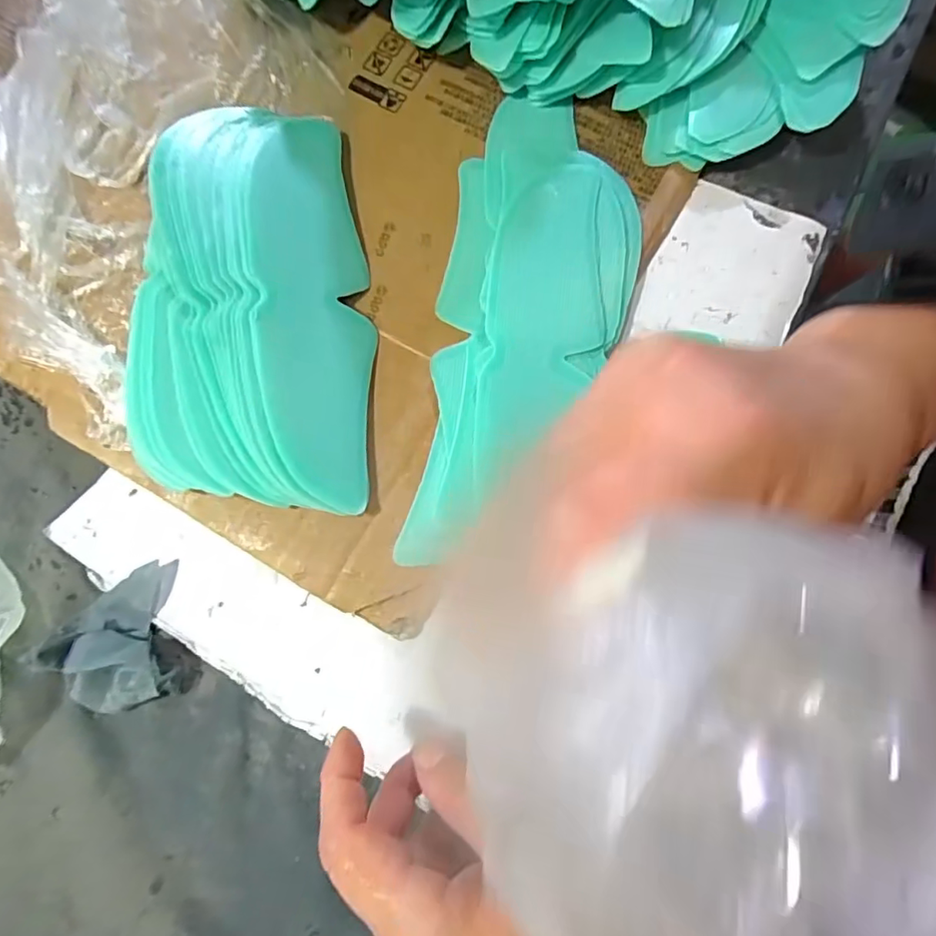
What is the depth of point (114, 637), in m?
0.258
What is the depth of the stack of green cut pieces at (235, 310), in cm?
29.0
